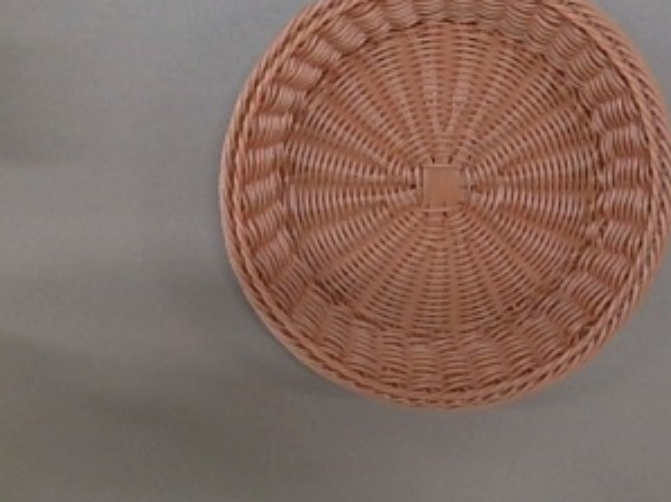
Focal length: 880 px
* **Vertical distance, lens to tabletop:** 62 centimetres
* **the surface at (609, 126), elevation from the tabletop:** 3 centimetres
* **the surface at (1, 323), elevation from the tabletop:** 0 centimetres
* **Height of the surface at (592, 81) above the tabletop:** 3 centimetres
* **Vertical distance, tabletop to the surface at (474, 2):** 3 centimetres
